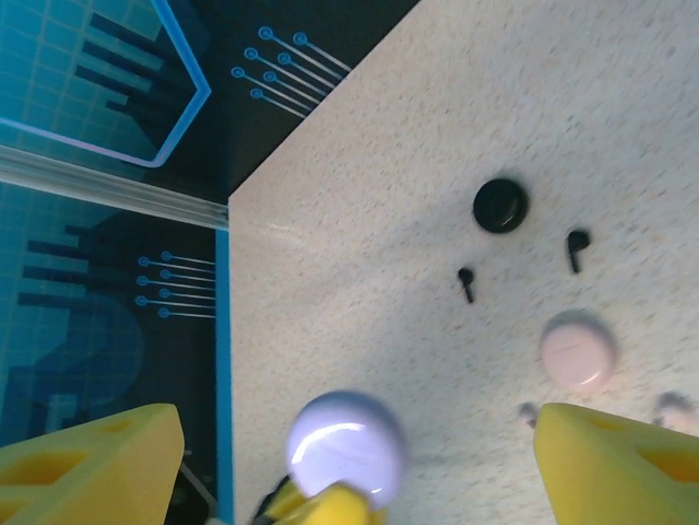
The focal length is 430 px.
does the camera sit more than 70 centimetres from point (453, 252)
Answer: No.
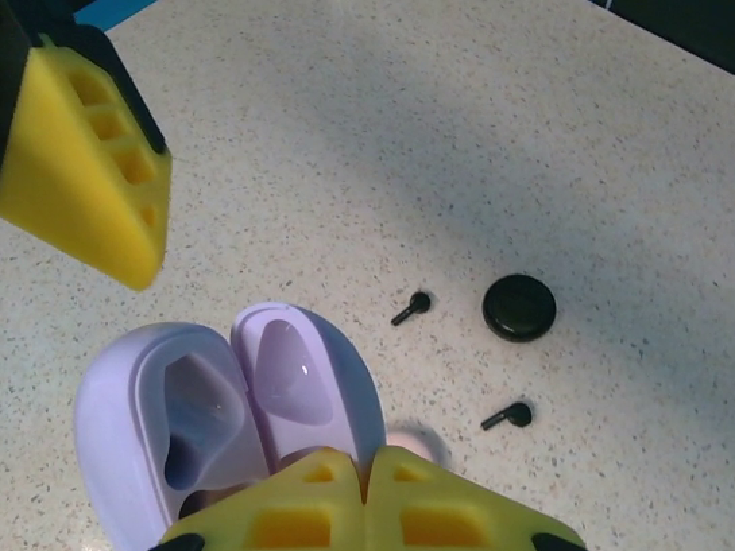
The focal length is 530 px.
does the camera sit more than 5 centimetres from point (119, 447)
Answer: Yes.
